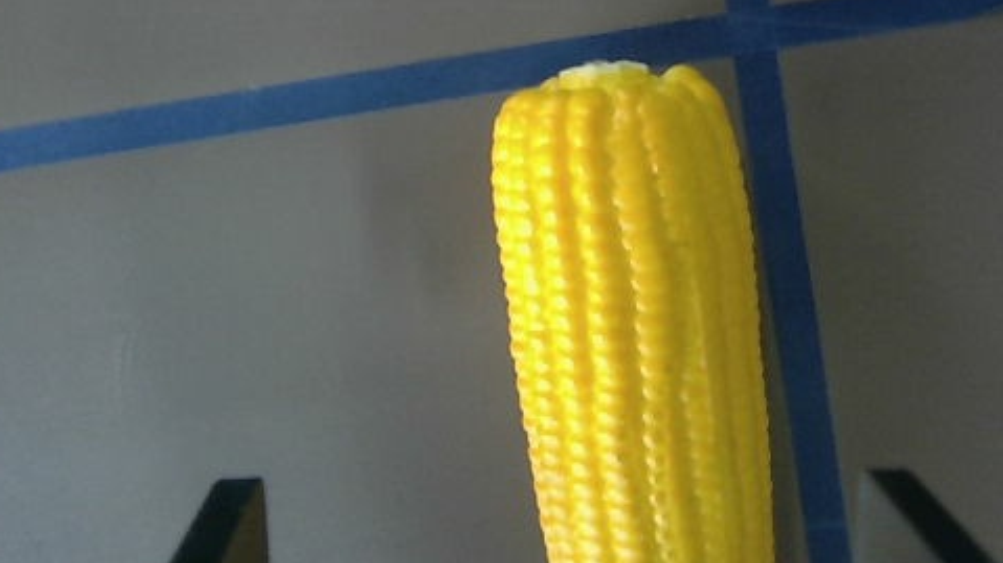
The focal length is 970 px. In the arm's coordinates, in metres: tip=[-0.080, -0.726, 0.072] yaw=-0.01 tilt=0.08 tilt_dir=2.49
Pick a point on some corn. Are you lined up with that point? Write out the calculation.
Corn: at (625, 229)
Spot straight below the gripper: (552, 433)
Gap right in the picture ≈ 0.014 m
Gap up in the picture ≈ 0.042 m
Picture right, in the arm's axes = (cos(yaw), sin(yaw)) = (cos(-0.01), sin(-0.01)) = (1.000, -0.010)
Picture up, in the arm's axes = (-sin(yaw), cos(yaw)) = (0.010, 1.000)
Move = gap right × picture right + gap up × picture up = 0.014 × (1.000, -0.010) + 0.042 × (0.010, 1.000) = (0.014, 0.042) m
New position = tip + move = (-0.080, -0.726) + (0.014, 0.042) = (-0.066, -0.684) m
Distance to move = √(0.014² + 0.042²) = 0.044 m
Lined up (within 0.02 m)? 0.044 ≥ 0.02, so no
